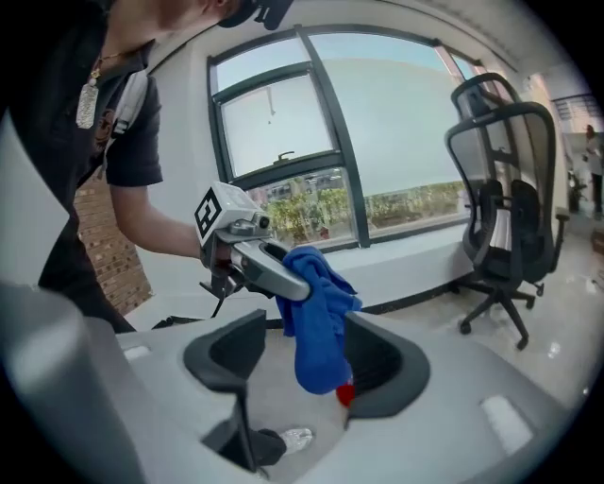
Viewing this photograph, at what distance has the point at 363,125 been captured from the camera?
0.829 meters

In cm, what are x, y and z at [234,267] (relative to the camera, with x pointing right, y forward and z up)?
(-8.4, 16.4, -3.1)

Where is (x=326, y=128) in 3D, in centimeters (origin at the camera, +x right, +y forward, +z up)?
(17.0, 86.1, 81.9)

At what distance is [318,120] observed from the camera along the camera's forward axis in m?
0.851

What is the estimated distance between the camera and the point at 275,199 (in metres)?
1.070

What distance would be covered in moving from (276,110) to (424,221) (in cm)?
148.0

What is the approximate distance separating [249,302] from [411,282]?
1068mm

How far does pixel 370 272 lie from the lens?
760mm

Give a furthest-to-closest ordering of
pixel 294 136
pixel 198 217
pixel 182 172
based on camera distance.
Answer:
pixel 294 136 → pixel 182 172 → pixel 198 217

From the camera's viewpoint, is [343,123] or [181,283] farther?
[181,283]

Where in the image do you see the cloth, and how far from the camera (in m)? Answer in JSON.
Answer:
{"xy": [319, 318], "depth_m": 0.121}

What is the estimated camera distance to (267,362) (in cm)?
66.2

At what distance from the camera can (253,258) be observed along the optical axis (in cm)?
14.7

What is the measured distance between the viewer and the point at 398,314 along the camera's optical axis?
30.10 inches

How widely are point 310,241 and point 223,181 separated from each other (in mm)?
812

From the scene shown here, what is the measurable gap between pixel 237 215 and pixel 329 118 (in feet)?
3.578

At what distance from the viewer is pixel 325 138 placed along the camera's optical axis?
2.900 ft

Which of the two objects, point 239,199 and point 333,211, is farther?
point 333,211
